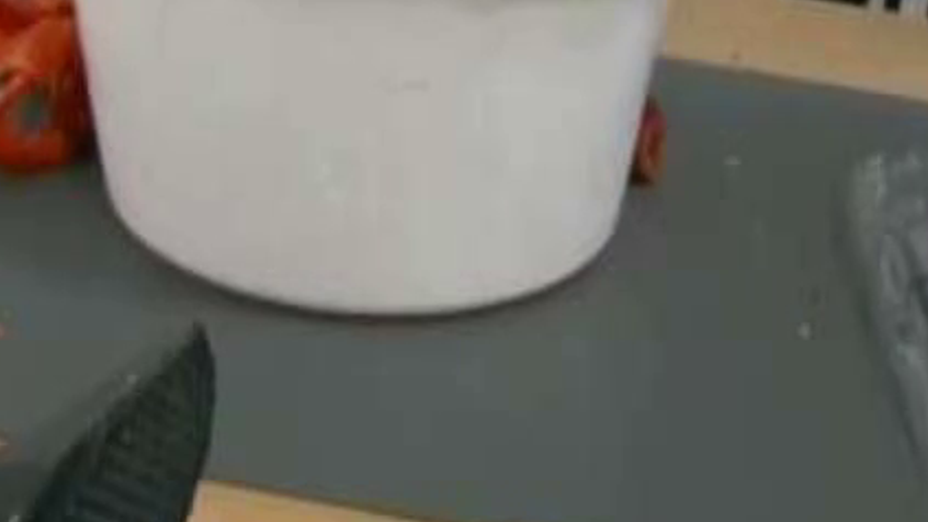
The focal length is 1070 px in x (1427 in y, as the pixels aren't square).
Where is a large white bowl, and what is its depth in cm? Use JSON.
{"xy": [376, 38], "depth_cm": 28.8}
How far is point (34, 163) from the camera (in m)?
0.39
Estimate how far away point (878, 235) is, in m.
0.41
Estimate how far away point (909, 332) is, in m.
0.36
